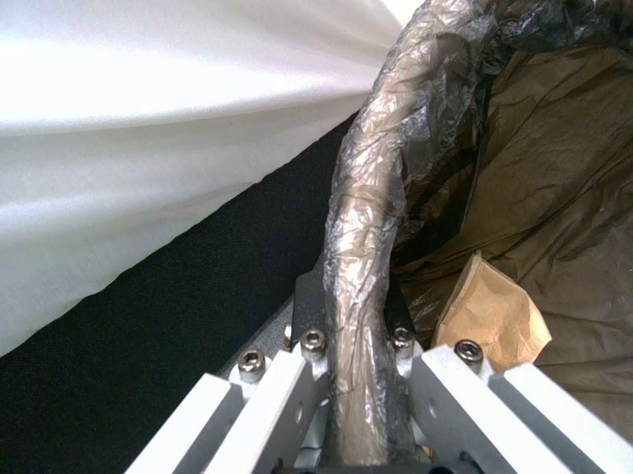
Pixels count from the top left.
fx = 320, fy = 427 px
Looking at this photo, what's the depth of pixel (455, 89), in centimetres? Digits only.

13.1

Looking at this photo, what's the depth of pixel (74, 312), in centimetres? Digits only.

31.6

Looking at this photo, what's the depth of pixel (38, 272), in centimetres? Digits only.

28.9

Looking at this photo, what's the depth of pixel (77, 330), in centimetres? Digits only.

30.9

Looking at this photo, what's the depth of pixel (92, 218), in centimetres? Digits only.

29.9

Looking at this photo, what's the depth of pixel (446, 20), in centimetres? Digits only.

12.6

